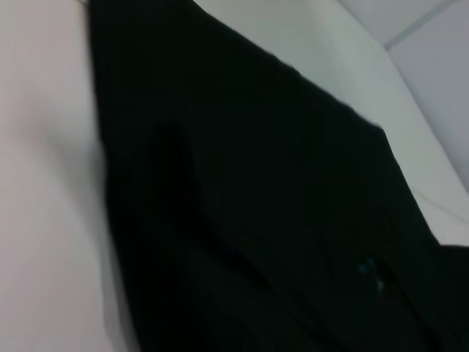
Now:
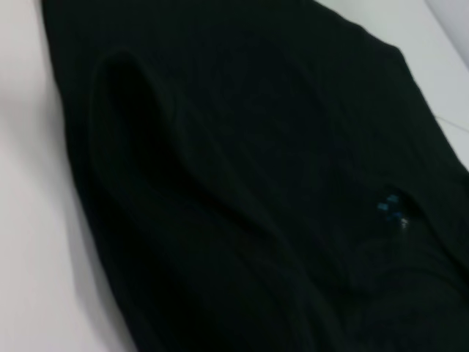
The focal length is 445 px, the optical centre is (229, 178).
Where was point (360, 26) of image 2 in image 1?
[349, 107]
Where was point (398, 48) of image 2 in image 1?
[380, 128]
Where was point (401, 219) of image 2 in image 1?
[378, 281]
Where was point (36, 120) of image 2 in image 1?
[85, 169]
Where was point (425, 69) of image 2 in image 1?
[404, 150]
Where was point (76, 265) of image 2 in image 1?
[111, 294]
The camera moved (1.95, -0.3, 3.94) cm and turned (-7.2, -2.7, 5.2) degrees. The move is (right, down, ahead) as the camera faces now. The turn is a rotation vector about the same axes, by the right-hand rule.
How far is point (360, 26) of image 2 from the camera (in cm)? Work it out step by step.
In image 1: (349, 107)
Lens distortion: small
Without the rotation = (349, 107) rotated by (7.2, 2.7, -5.2) degrees = (366, 35)
Parallax in y = 35 - 26 = 9 px, too small to triangulate
Depth by eye ~ 55.7 cm
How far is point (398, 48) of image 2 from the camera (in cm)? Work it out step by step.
In image 1: (380, 128)
Lens distortion: small
Without the rotation = (380, 128) rotated by (7.2, 2.7, -5.2) degrees = (400, 54)
Parallax in y = 54 - 48 = 6 px, too small to triangulate
Depth by eye ~ 61.1 cm
